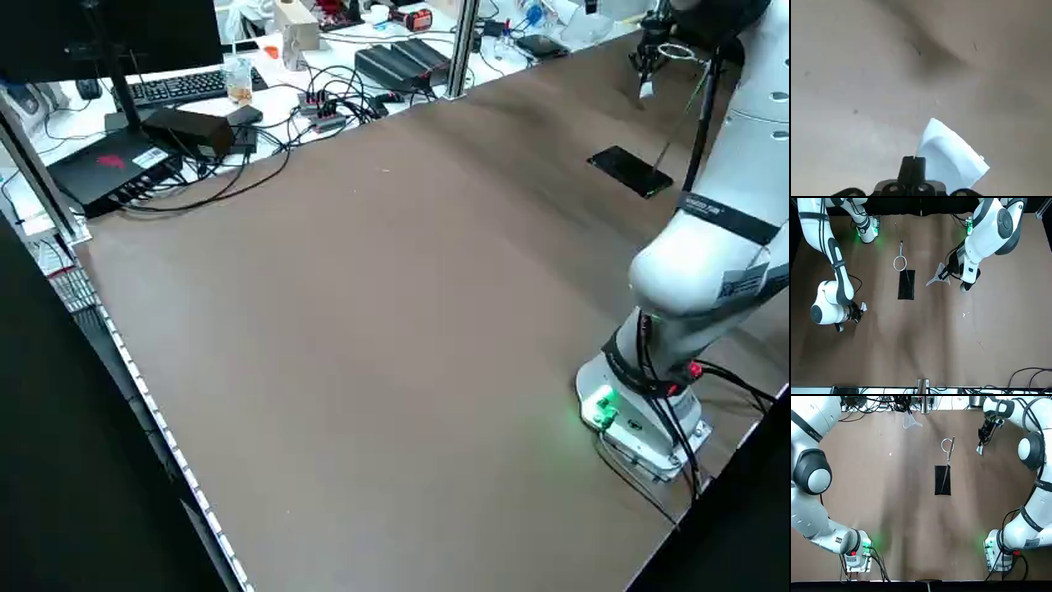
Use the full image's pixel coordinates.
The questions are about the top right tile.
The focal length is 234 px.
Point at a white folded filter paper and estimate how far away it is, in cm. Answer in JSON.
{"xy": [952, 156], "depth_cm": 17.4}
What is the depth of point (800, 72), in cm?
20.6
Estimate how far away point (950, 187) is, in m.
0.170
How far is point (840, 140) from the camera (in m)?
0.239
